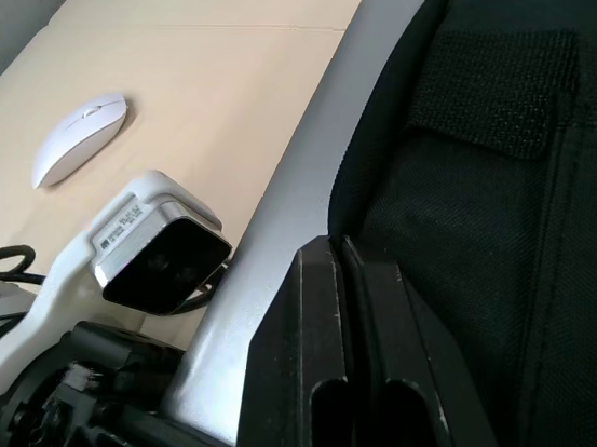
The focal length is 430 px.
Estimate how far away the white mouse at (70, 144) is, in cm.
36.3
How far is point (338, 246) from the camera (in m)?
0.098
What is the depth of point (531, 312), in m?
0.081
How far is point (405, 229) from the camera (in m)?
0.108
